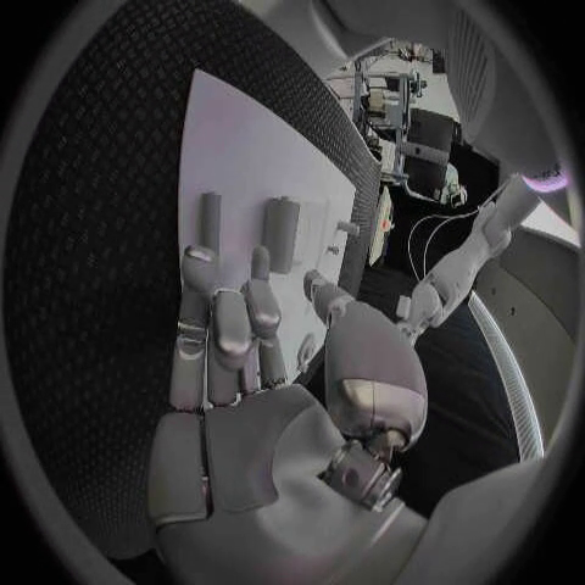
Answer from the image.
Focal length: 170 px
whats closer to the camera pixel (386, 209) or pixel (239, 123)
Pixel (239, 123)
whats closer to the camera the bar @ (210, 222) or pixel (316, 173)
The bar @ (210, 222)
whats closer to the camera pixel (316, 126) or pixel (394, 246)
Pixel (316, 126)
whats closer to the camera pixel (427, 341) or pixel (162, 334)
Pixel (162, 334)
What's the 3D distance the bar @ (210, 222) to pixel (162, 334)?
8.3 cm
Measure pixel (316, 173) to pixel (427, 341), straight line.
165.8 cm
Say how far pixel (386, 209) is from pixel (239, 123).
171.2 cm
